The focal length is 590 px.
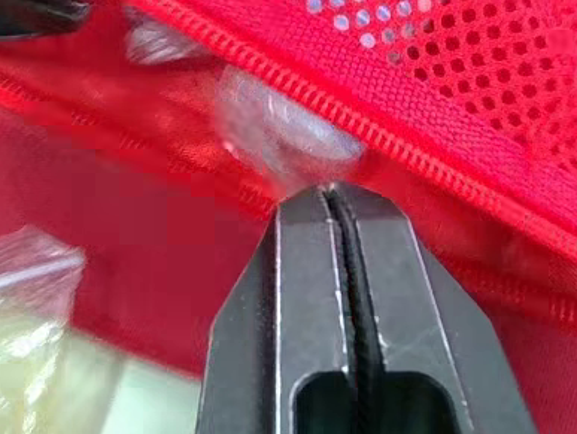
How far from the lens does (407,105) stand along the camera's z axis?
96 mm

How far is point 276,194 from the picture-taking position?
0.377 feet

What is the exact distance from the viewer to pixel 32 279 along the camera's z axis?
10.5 cm

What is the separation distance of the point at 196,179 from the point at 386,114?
44 mm

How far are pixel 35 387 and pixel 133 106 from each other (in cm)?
5.6

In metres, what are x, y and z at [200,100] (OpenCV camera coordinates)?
(-0.018, -0.024, 0.116)

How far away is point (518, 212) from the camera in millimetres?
92

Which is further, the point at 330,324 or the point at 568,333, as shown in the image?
the point at 568,333

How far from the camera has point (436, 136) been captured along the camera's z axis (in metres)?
0.094

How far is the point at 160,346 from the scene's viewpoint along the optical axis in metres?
0.109

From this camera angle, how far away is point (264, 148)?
0.111m

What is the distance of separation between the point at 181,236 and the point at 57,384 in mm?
35

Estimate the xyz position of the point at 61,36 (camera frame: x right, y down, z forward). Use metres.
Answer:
(-0.046, -0.037, 0.112)

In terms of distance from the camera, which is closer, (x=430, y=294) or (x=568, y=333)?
(x=430, y=294)

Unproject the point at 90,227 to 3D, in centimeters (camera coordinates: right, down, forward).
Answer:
(-3.9, 0.2, 11.2)

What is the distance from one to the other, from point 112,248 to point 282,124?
41 millimetres

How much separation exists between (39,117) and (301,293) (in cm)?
7.6

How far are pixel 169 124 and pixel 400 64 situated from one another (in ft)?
0.155

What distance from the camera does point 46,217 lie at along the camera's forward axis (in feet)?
0.363

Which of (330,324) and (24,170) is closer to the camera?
(330,324)

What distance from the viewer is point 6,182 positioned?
0.111 metres
